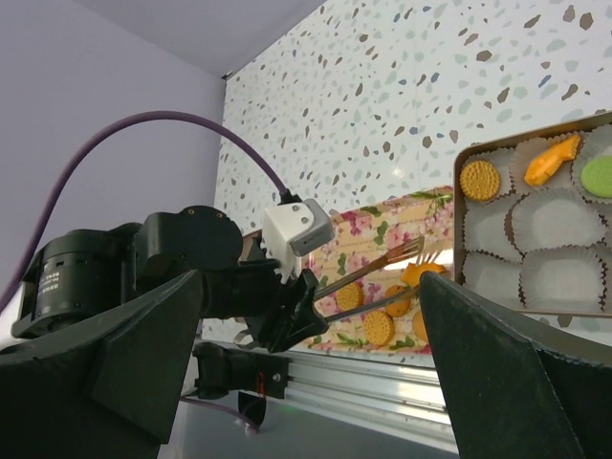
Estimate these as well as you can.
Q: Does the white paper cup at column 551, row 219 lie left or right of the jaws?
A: right
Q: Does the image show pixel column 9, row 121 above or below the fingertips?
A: above
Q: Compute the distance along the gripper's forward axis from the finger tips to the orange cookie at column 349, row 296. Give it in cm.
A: 21.1 centimeters
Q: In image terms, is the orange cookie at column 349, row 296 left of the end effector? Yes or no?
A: no
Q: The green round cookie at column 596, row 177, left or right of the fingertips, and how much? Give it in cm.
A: right: 27.5 centimeters
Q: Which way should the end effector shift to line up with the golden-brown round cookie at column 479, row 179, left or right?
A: right
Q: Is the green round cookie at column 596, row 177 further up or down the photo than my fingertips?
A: up
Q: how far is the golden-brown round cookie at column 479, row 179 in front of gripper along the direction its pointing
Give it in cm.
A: 24.6 centimeters
